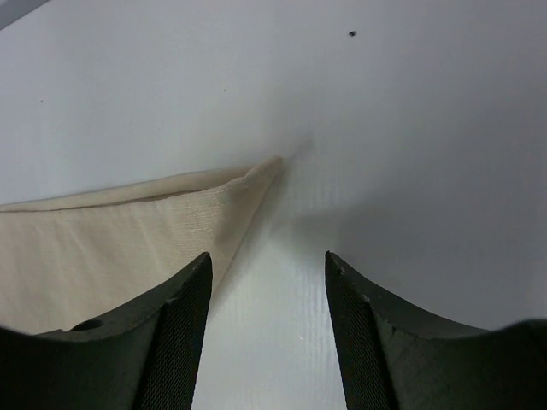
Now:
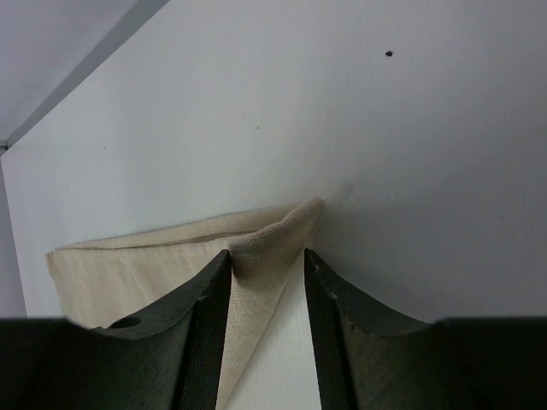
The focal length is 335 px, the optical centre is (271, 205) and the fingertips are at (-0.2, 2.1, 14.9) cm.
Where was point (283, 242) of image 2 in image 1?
[245, 195]
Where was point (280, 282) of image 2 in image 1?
[238, 232]
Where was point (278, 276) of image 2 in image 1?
[239, 228]
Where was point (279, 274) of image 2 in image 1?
[239, 227]
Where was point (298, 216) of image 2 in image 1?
[260, 172]
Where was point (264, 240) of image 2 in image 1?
[225, 195]
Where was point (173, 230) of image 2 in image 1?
[126, 189]
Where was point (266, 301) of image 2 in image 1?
[226, 253]
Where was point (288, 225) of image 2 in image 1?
[250, 181]
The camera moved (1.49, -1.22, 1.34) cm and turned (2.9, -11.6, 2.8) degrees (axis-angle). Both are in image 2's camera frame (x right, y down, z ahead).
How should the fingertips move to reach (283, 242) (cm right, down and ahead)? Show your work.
Same point in image 1: (245, 195)
Lens distortion: small
Corrected for the turn = (245, 195) rotated by (-2.9, 11.6, -2.8) degrees = (313, 212)
Disparity in x = 313 − 283 = 30 px
Pixels from centre = 313 − 271 = 42 px
Depth = (focal length × move right − pixels from centre × move ahead) / disparity = (335 × 1.49 − 42 × 1.34) / 30 = (499.15 − 56.28) / 30 = 442.87 / 30 = 14.8 cm
Right of the camera = (x − centre x) × depth / focal length = (283 − 271) × 14.8 / 335 = 0.5 cm
Down from the camera = (y − centre y) × depth / focal length = (242 − 205) × 14.8 / 335 = 1.6 cm
From the fingertips = (right, down, depth) − fingertips = (0.5, 1.6, 14.8) − (-0.2, 2.1, 14.9) = (0.7, -0.5, -0.1) cm
Would closing now pinch that exact spot? yes
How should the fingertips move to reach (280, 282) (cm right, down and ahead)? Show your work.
Same point in image 1: (238, 232)
Lens distortion: small
Corrected for the turn = (238, 232) rotated by (-2.9, 11.6, -2.8) degrees = (308, 249)
Disparity in y = 249 − 282 = -33 px
Pixels from centre = 249 − 205 = 44 px
Depth = (focal length × move down − pixels from centre × move ahead) / disparity = (335 × (-1.22) − 44 × 1.34) / (-33) = (-408.7 − 58.96) / (-33) = -467.66 / (-33) = 14.2 cm
Right of the camera = (x − centre x) × depth / focal length = (280 − 271) × 14.2 / 335 = 0.4 cm
Down from the camera = (y − centre y) × depth / focal length = (282 − 205) × 14.2 / 335 = 3.3 cm
From the fingertips = (right, down, depth) − fingertips = (0.4, 3.3, 14.2) − (-0.2, 2.1, 14.9) = (0.6, 1.2, -0.7) cm
Would closing now pinch that exact spot? yes
